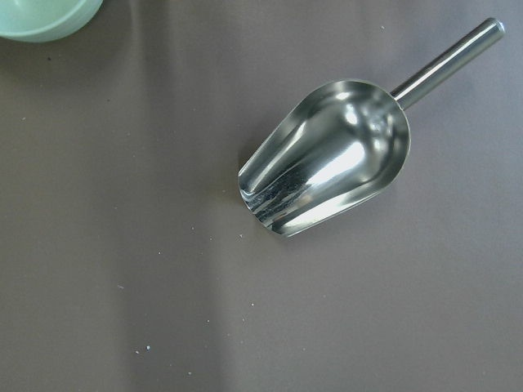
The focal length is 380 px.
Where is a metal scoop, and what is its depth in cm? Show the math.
Location: (338, 149)
Edges: (339, 81), (408, 149)
Size in pixels = sqrt((408 - 339)**2 + (149 - 81)**2) = 97 px
Actual size ~ 7.6 cm
Depth = focal length * actual size / size in pixels = 380 * 7.6 / 97 = 29.8 cm
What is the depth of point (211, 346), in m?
0.34
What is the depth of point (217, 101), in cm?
33.8
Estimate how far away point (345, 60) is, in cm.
33.6
